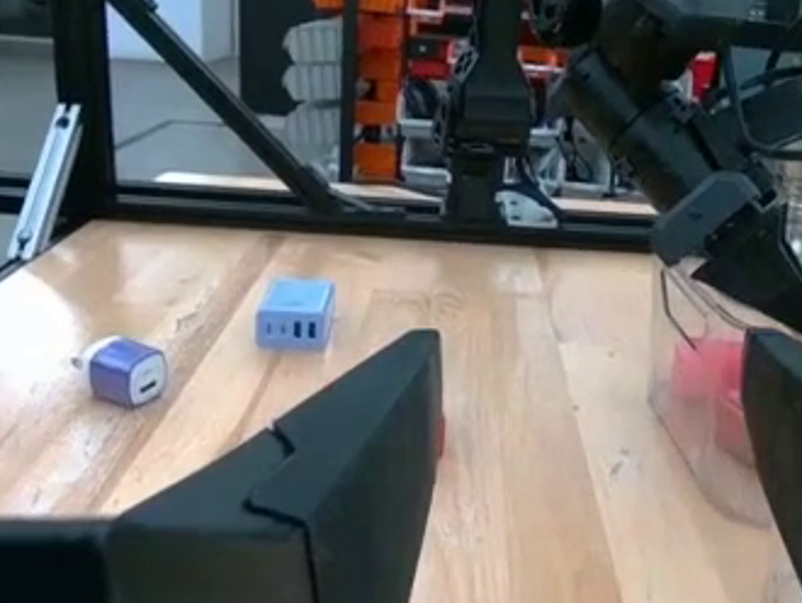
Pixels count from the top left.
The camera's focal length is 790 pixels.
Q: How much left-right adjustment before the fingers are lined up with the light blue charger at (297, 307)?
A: 155 mm to the left.
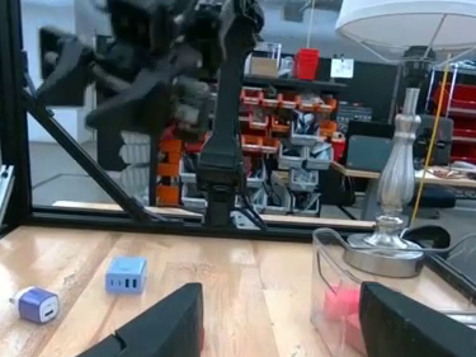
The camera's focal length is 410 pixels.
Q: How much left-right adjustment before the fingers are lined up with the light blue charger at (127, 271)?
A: 155 mm to the left.
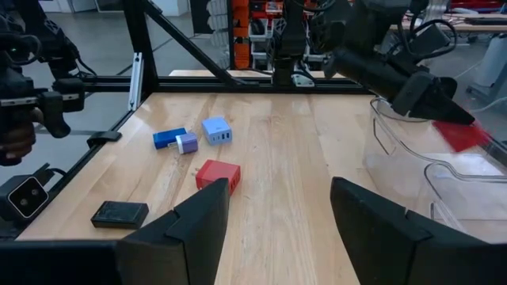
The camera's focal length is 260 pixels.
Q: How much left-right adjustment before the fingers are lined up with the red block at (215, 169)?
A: 71 mm to the left.
